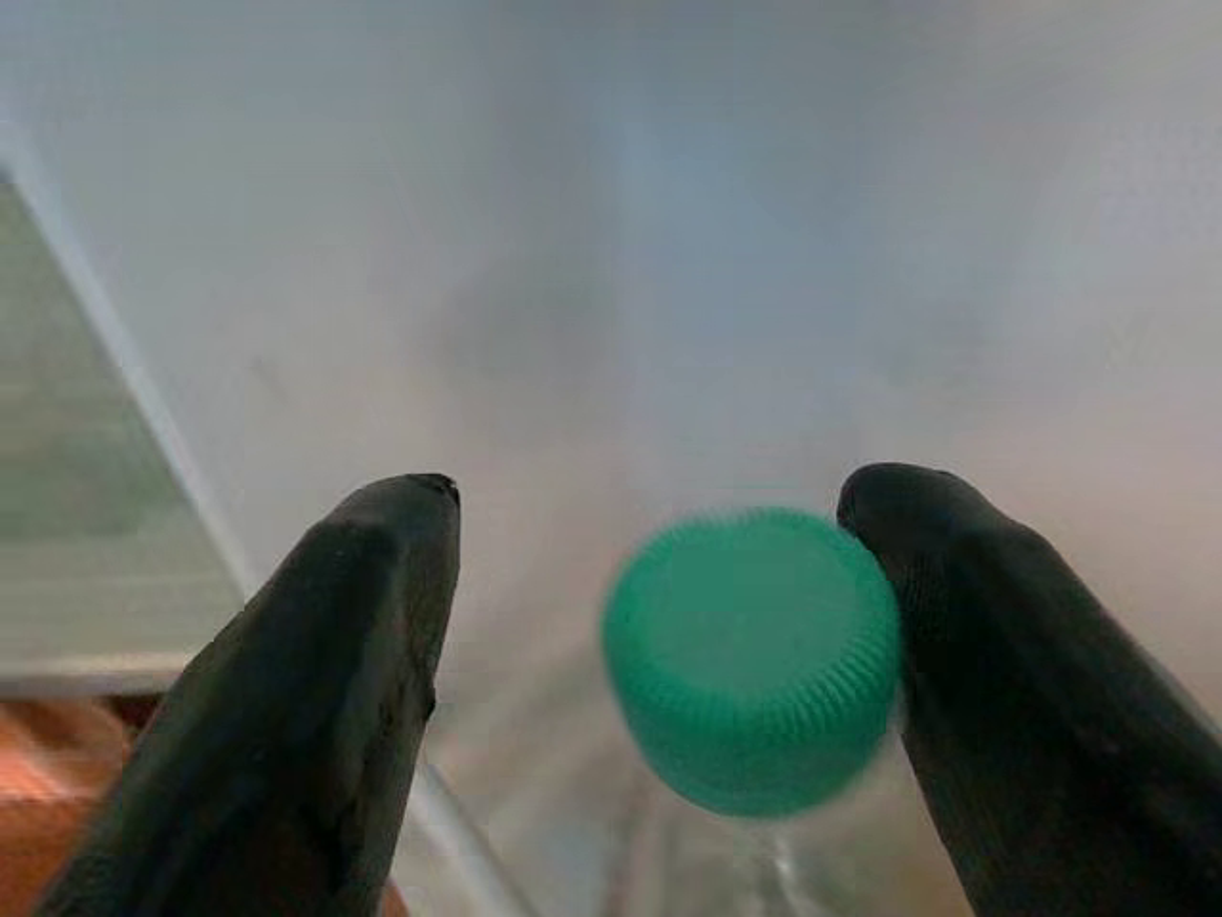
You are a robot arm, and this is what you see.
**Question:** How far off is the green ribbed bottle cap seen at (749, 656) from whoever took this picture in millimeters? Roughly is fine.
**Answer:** ~78 millimetres.

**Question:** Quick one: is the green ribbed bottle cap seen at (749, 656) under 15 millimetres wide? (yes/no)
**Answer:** No.

